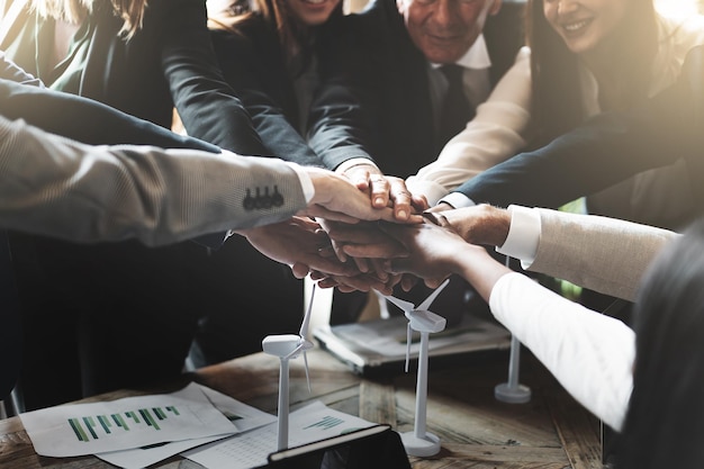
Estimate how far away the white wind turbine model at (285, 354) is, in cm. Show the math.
Endpoints: (314, 282), (278, 450)
Actual span ≈ 24.9 cm
Span in the image = sqrt((314 - 278)^2 + (450 - 282)^2) = 172 px
Focal length ≈ 750 px
Distance = focal length * actual span / span in the image = 750 * 24.9 / 172 = 108.6 cm
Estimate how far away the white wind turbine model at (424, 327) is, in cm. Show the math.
Endpoints: (434, 289), (427, 457)
Actual span ≈ 27.1 cm
Span in the image = sqrt((434 - 427)^2 + (457 - 289)^2) = 168 px
Distance = focal length * actual span / span in the image = 750 * 27.1 / 168 = 121.0 cm
